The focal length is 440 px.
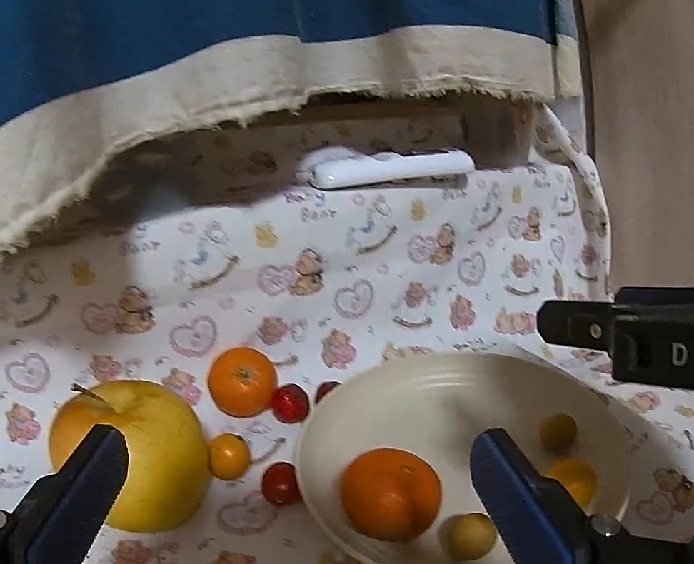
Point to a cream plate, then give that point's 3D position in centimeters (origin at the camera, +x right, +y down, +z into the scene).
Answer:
(441,394), at (6.8, 7.8, 29.7)

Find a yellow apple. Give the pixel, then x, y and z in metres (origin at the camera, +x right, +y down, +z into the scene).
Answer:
(148,451), at (-0.093, 0.081, 0.183)

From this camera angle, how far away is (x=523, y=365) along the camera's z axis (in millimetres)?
296

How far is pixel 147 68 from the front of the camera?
22.4 centimetres

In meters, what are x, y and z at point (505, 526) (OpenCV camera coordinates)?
(0.038, 0.055, 0.085)

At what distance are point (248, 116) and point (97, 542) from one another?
258mm

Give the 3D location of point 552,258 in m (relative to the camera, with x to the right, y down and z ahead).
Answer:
(0.227, -0.028, 0.447)

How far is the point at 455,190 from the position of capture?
1.241ft

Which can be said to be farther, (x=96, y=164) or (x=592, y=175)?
(x=592, y=175)

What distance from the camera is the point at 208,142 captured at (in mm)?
395

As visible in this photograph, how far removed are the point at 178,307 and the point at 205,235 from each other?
0.055 m

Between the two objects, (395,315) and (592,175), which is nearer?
(395,315)

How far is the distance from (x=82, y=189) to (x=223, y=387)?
0.550ft

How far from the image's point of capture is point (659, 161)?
1.216ft

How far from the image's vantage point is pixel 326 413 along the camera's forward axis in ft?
0.871

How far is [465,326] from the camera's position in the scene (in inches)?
16.21

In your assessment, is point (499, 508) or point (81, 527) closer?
point (81, 527)

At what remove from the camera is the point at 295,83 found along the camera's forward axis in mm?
252

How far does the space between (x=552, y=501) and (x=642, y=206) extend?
45.6 centimetres

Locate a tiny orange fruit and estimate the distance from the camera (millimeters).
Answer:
(230, 456), 235 millimeters
